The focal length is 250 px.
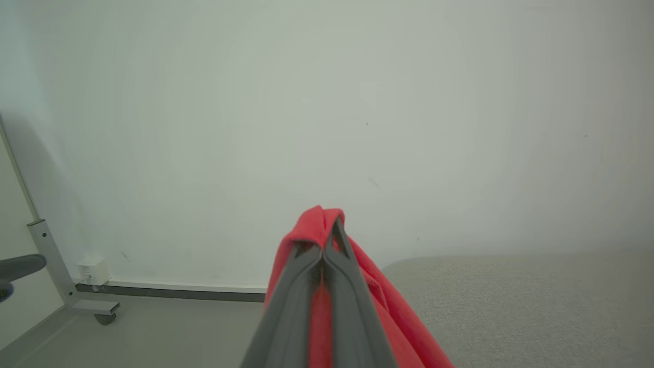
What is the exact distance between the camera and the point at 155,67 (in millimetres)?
651

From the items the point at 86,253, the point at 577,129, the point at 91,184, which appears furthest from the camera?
the point at 86,253

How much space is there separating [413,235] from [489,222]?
0.205m

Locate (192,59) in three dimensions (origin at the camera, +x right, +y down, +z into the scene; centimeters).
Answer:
(-34.5, -37.2, 63.3)

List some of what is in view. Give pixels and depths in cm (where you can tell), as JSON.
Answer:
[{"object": "grey wheeled frame leg", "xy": [71, 302], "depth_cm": 79.9}, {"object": "seat", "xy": [510, 307], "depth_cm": 32.9}, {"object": "red cloth", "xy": [309, 227]}]

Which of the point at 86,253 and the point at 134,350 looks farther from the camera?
the point at 86,253

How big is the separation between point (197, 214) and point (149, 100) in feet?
1.153

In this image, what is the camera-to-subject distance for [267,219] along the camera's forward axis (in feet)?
2.515

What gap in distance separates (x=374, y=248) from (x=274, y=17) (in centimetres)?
65.3

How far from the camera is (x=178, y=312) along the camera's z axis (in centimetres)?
85.9

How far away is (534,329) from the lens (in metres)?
0.290

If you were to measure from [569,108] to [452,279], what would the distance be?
1.710 ft

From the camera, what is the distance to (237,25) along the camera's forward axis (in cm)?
59.2

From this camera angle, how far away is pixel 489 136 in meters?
0.603

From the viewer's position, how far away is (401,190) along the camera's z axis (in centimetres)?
68.2

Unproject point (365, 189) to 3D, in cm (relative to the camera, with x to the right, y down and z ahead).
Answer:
(10.7, -3.8, 69.5)

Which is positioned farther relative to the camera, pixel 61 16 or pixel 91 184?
pixel 91 184

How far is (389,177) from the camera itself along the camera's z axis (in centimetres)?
67.4
